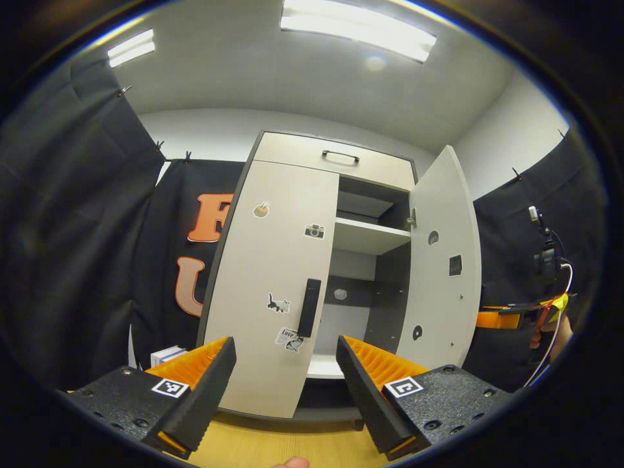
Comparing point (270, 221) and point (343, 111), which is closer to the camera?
point (270, 221)

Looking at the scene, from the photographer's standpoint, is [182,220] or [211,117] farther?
[211,117]

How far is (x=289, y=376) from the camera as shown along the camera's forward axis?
15.20 inches

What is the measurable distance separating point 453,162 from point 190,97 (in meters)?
2.59

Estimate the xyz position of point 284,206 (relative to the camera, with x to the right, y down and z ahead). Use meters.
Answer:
(-0.070, -0.081, 0.529)

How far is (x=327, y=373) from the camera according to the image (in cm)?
42.8

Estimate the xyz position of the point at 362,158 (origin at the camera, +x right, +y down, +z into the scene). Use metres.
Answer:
(0.171, -0.280, 0.629)

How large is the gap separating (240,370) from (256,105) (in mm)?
2464

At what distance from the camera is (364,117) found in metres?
1.85

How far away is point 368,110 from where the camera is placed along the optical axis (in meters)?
1.74

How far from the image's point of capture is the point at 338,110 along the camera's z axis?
71.11 inches

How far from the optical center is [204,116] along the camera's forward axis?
1.72 meters

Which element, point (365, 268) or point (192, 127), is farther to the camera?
point (192, 127)

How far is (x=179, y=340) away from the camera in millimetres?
802

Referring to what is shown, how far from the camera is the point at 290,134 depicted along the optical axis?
2.107 ft

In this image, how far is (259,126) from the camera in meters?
1.77

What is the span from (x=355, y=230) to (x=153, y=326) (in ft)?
3.70

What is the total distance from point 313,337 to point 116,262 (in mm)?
961

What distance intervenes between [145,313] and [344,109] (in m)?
2.53

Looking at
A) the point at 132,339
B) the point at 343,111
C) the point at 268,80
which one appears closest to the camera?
the point at 132,339

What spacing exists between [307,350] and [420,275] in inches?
13.57

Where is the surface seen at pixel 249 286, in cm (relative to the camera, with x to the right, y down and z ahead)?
(-14.0, 13.8, 44.5)

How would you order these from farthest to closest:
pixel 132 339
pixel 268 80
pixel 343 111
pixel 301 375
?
1. pixel 343 111
2. pixel 268 80
3. pixel 132 339
4. pixel 301 375
